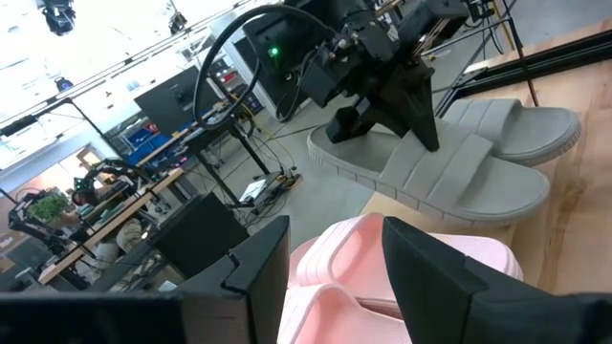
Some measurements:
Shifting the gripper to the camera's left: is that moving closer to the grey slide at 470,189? No
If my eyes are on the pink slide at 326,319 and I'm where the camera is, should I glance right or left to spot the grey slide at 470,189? Right
